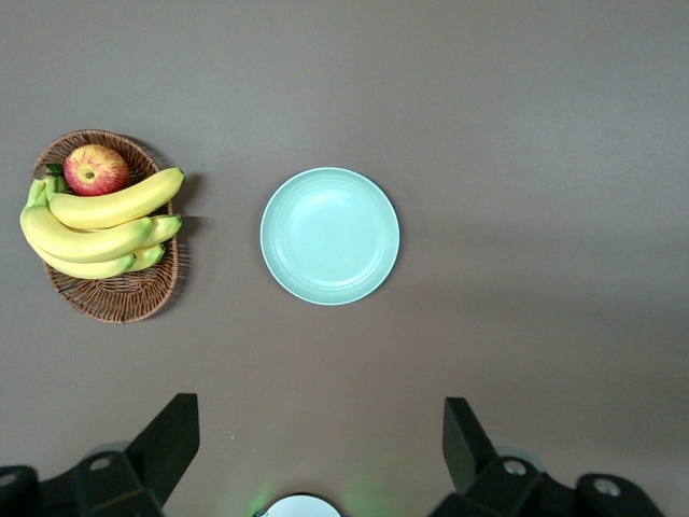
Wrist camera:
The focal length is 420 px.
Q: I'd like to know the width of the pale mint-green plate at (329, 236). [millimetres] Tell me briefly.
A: About 201 millimetres, judging by the image.
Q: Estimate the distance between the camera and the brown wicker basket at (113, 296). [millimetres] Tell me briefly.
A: Roughly 638 millimetres from the viewpoint.
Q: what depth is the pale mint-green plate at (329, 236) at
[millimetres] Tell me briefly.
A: Estimated at 618 millimetres.
